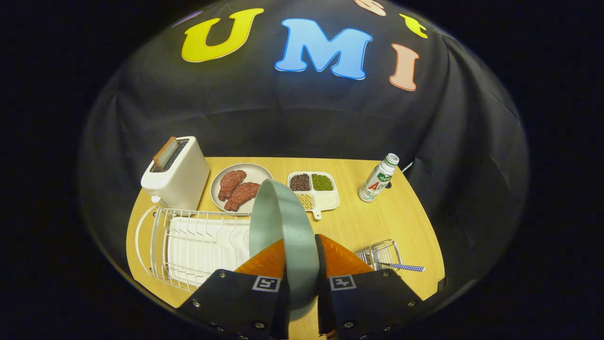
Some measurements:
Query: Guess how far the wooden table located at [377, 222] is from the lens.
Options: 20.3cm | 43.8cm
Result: 43.8cm
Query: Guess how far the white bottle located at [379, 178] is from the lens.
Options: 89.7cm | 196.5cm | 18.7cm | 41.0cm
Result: 41.0cm
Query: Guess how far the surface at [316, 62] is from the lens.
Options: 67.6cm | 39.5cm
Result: 39.5cm
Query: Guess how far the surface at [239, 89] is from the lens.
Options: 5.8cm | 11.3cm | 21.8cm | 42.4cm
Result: 42.4cm
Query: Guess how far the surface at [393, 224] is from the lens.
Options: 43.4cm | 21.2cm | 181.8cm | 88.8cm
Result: 43.4cm
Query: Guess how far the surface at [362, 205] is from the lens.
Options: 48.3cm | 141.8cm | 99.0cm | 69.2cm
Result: 48.3cm
